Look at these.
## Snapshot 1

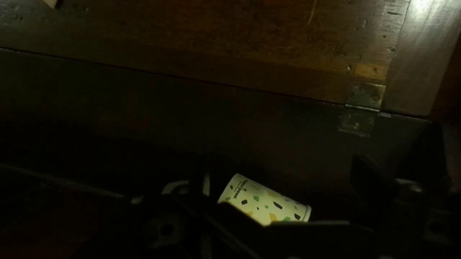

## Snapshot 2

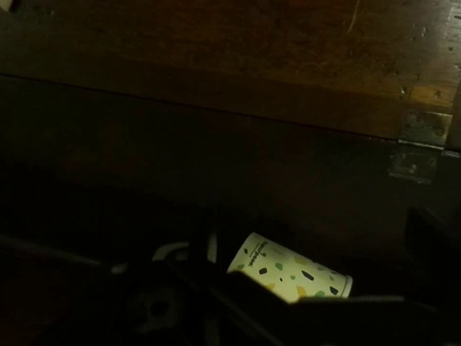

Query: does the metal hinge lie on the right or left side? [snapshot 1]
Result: Right.
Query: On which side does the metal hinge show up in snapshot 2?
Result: Right.
